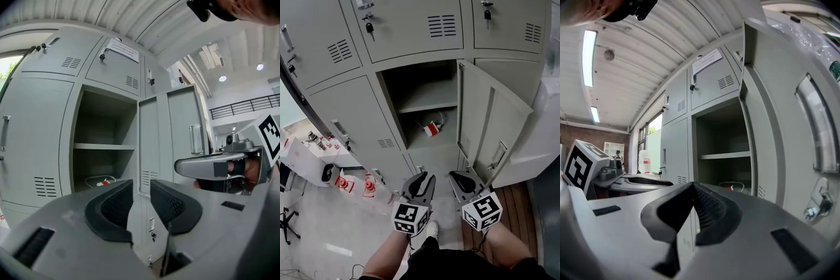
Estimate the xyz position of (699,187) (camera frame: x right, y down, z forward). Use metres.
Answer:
(0.000, 0.059, 0.094)

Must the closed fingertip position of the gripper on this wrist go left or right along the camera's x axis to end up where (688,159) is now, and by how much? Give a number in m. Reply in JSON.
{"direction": "left", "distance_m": 0.042}

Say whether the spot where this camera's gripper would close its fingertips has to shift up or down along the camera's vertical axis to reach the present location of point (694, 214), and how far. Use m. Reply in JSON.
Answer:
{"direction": "down", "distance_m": 0.303}

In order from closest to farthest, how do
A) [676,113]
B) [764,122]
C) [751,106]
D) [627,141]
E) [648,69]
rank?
[764,122] → [751,106] → [676,113] → [648,69] → [627,141]

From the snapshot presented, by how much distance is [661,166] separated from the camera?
1.687 ft

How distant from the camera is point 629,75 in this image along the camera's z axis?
3.905 feet

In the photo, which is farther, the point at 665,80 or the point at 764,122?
the point at 665,80

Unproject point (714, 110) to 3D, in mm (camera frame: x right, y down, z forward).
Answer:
(65, -135, 368)

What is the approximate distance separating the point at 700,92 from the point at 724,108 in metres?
0.161

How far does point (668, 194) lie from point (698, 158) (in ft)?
1.089

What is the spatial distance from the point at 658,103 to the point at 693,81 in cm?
190.3

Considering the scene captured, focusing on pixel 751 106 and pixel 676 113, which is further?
pixel 676 113

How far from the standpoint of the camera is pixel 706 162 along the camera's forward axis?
463 millimetres

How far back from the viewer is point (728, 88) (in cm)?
31.1

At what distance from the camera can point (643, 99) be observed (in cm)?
207.4

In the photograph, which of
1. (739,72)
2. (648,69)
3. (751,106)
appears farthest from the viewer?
(648,69)

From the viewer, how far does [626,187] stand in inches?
3.17

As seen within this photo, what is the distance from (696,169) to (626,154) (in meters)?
4.395

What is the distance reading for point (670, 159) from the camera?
1.543ft

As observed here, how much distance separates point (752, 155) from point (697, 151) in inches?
9.48

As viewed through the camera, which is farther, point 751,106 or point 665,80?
point 665,80

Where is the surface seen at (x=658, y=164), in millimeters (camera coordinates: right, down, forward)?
(-1006, 599, 1835)

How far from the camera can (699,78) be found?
0.424 meters

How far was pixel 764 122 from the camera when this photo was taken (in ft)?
0.455

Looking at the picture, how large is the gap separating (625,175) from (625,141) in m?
4.584

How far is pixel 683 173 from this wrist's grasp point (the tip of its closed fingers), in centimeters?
31.6

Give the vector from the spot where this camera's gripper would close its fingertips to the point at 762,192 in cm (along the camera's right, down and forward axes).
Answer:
(18.2, 8.5, 6.3)
